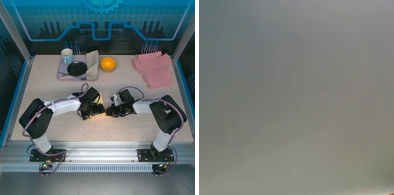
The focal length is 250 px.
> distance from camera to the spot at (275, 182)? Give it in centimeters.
8.4
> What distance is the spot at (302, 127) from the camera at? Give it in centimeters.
8.2
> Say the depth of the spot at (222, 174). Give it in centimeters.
8.1
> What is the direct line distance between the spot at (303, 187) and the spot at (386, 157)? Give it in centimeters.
3.1
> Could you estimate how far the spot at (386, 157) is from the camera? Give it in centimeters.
9.0
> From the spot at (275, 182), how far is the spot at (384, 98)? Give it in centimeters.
4.6
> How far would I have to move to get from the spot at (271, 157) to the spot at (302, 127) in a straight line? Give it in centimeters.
1.4
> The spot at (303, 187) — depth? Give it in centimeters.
8.7
